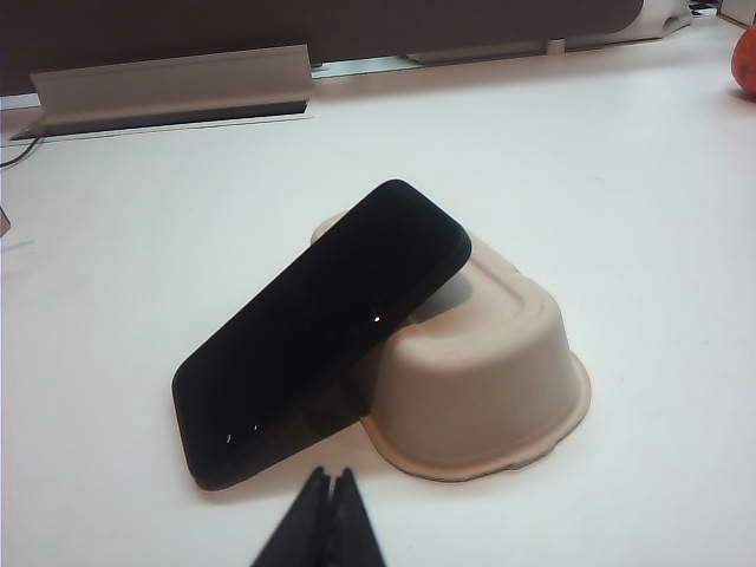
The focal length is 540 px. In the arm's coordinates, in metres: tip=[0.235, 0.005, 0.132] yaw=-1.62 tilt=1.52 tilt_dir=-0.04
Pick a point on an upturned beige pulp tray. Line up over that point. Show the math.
Upturned beige pulp tray: pixel (484, 378)
Spot straight below the gripper: below the picture
Gap right in the picture ≈ 0.041 m
Gap up in the picture ≈ 0.104 m
Picture right, in the arm's axes = (cos(yaw), sin(yaw)) = (cos(-1.62), sin(-1.62)) = (-0.049, -0.999)
Picture up, in the arm's axes = (-sin(yaw), cos(yaw)) = (0.999, -0.049)
Move = gap right × picture right + gap up × picture up = 0.041 × (-0.049, -0.999) + 0.104 × (0.999, -0.049) = (0.102, -0.046) m
New position = tip + move = (0.235, 0.005) + (0.102, -0.046) = (0.337, -0.041) m
Distance to move = √(0.102² + (-0.046)²) = 0.112 m
Lined up to begin with (within 0.02 m)? 0.112 ≥ 0.02, so no
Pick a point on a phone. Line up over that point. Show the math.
Phone: pixel (313, 331)
Spot straight below the gripper: below the picture
Gap right in the picture ≈ -0.034 m
Gap up in the picture ≈ 0.134 m
Picture right, in the arm's axes = (cos(yaw), sin(yaw)) = (cos(-1.62), sin(-1.62)) = (-0.049, -0.999)
Picture up, in the arm's axes = (-sin(yaw), cos(yaw)) = (0.999, -0.049)
Move = gap right × picture right + gap up × picture up = -0.034 × (-0.049, -0.999) + 0.134 × (0.999, -0.049) = (0.136, 0.027) m
New position = tip + move = (0.235, 0.005) + (0.136, 0.027) = (0.371, 0.032) m
Distance to move = √(0.136² + 0.027²) = 0.139 m
Lined up to begin with (within 0.02 m)? 0.139 ≥ 0.02, so no
